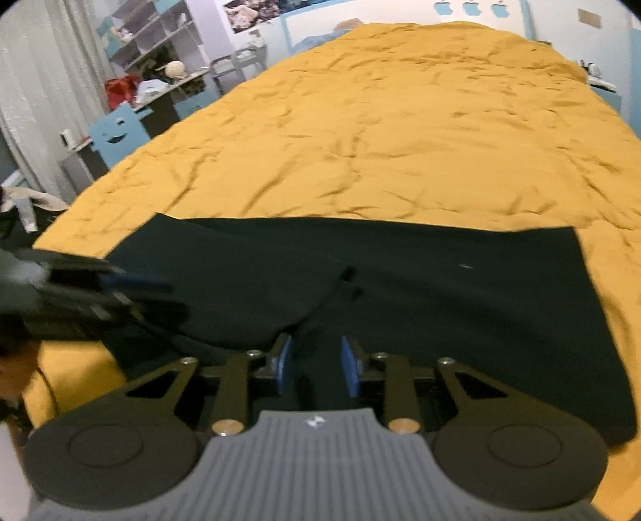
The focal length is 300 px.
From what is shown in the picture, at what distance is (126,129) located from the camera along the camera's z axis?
5.126 feet

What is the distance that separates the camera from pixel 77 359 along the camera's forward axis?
22.8 centimetres

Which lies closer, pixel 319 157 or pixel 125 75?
pixel 319 157

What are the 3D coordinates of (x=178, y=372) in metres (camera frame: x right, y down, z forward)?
(-0.043, 0.031, 0.081)

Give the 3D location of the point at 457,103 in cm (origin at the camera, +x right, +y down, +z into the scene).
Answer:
(30.2, -35.9, 52.5)

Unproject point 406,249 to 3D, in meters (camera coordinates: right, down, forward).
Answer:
(0.077, -0.018, 0.253)

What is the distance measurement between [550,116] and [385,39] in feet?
3.333

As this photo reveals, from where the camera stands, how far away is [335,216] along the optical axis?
0.343m

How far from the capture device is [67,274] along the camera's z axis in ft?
0.573

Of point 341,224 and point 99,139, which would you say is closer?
point 341,224

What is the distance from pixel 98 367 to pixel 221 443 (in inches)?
10.38

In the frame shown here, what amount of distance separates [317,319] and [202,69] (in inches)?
86.57

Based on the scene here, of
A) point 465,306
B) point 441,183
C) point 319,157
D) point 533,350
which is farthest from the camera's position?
point 319,157

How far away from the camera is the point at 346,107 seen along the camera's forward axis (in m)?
0.661

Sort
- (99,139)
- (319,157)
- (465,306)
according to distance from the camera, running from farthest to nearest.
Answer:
(99,139) → (319,157) → (465,306)

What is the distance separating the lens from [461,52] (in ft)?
2.875

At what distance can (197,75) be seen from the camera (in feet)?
5.394

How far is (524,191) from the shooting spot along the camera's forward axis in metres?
0.277

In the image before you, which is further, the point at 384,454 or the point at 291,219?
the point at 291,219

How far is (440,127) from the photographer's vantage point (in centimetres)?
44.8

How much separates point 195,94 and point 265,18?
0.771 metres

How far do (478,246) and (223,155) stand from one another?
1.896 feet

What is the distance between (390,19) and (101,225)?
1.833m
